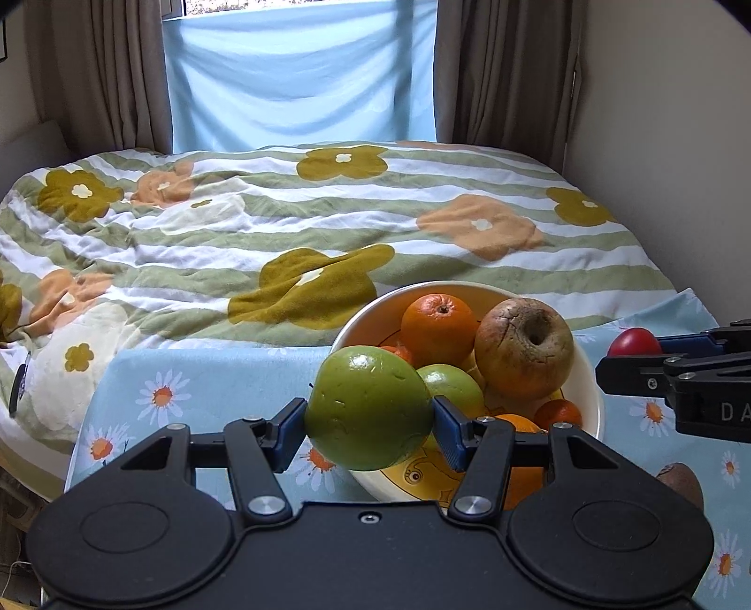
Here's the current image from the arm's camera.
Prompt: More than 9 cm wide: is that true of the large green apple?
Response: No.

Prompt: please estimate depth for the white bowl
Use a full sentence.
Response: In camera coordinates, the white bowl has a depth of 22.3 cm.

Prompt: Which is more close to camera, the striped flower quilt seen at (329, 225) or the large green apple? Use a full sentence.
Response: When the striped flower quilt and the large green apple are compared by distance to the camera, the closer is the large green apple.

